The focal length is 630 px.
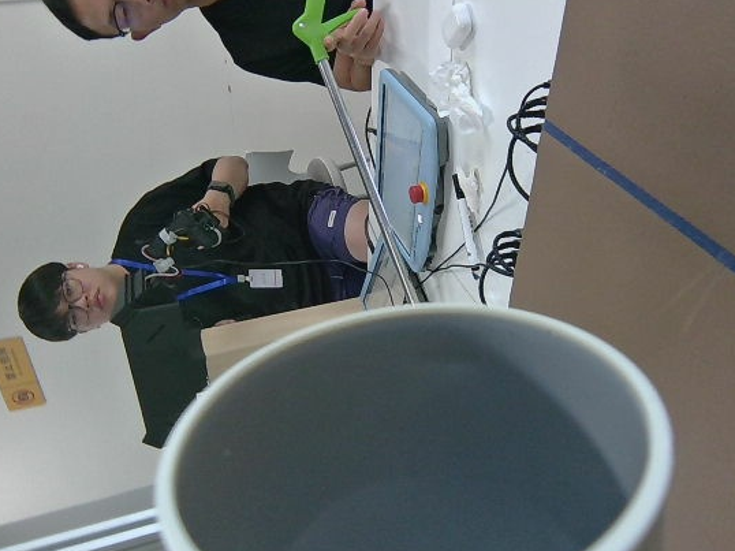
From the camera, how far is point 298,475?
0.423 ft

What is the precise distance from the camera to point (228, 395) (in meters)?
0.119

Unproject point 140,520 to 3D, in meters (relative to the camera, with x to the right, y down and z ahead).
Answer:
(-0.224, 0.241, 0.633)

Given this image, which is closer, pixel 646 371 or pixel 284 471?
pixel 284 471

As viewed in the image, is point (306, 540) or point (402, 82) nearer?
point (306, 540)

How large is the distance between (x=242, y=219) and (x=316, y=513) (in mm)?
1594

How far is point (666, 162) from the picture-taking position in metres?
0.413

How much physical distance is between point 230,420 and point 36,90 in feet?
7.679

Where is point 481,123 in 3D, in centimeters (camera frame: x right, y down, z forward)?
(15.1, -20.1, 82.9)

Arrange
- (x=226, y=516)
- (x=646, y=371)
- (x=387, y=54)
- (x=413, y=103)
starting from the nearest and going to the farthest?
(x=226, y=516) < (x=646, y=371) < (x=413, y=103) < (x=387, y=54)

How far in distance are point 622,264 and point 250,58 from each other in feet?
3.522

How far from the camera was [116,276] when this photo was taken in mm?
1600

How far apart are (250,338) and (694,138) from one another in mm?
1133

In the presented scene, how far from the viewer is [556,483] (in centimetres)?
12.8

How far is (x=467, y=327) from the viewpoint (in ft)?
0.402

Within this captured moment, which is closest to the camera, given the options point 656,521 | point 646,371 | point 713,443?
point 656,521

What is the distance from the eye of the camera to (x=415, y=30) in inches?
38.17

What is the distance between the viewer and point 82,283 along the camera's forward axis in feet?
5.071

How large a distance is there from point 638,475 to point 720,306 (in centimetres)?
33.8

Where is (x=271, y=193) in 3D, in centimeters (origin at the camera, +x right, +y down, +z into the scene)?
(-26.2, -22.4, 171.6)

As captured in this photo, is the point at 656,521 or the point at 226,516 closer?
the point at 656,521

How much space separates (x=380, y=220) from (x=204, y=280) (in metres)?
0.772

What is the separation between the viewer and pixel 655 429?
0.099 meters
